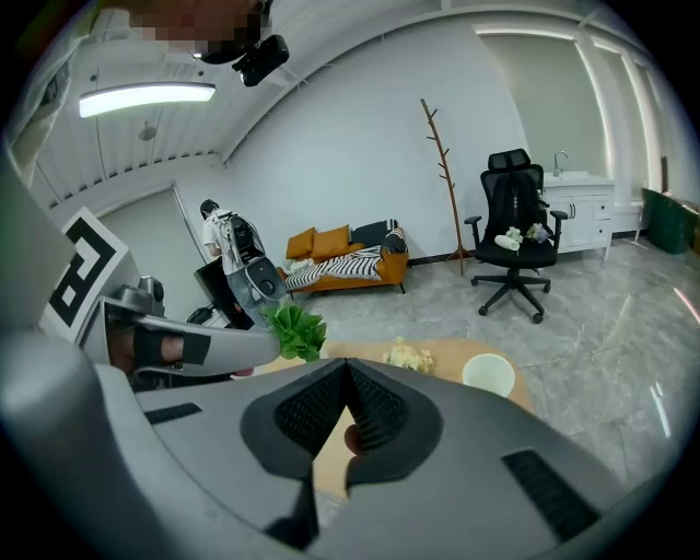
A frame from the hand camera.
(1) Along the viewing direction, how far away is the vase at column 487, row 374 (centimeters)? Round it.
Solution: ~18 cm
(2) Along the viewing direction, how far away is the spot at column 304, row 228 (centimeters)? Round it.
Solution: ~242 cm
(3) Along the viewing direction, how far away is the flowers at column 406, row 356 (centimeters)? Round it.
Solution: ~42 cm
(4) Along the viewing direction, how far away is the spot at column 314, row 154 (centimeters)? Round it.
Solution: ~179 cm
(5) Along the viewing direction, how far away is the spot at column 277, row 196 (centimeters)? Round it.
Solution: ~232 cm
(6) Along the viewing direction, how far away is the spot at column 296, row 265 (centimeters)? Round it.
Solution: ~234 cm
